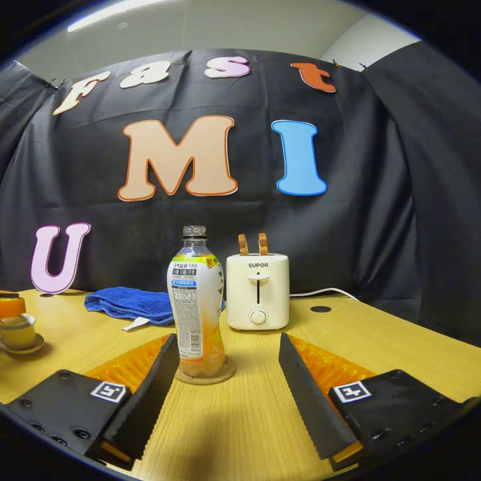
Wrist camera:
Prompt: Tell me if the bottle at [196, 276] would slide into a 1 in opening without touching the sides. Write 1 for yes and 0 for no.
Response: 0

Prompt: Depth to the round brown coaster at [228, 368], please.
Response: 9.7 in

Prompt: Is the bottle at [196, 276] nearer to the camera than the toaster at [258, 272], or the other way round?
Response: the bottle

